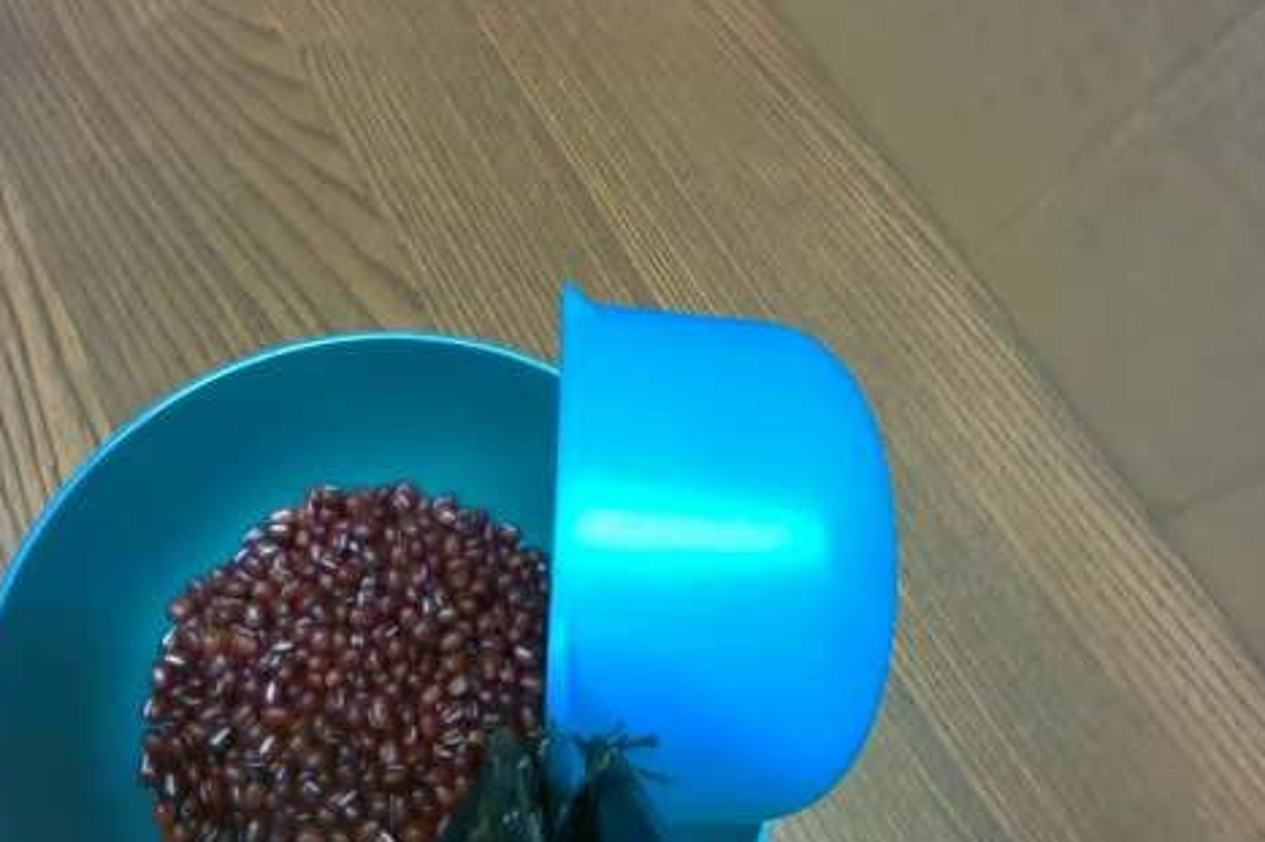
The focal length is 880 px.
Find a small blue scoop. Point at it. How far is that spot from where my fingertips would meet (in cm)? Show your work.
Where the fingertips would meet: pixel (575, 794), depth ≈ 9.5 cm
Small blue scoop: pixel (727, 529), depth ≈ 10.6 cm
Ahead = object depth − fingertip depth = 10.6 − 9.5 = 1.1 cm
Right of the fingertips ≈ 1.8 cm
Down from the fingertips ≈ -2.8 cm
Total distance = √(ahead² + right² + down²) = √(1.1² + 1.8² + (-2.8)²) = 3.5 cm
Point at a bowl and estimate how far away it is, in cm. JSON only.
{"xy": [353, 410], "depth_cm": 23.3}
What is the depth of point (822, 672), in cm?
11.1
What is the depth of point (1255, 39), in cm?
29.5
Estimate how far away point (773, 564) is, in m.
0.107
